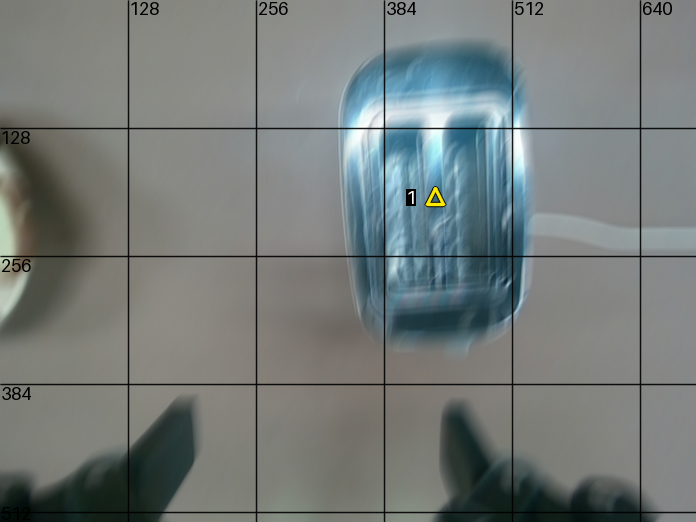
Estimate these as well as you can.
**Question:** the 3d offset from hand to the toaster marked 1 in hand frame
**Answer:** About 8.8 centimetres to the right, 9.4 centimetres up and 22.0 centimetres forward.

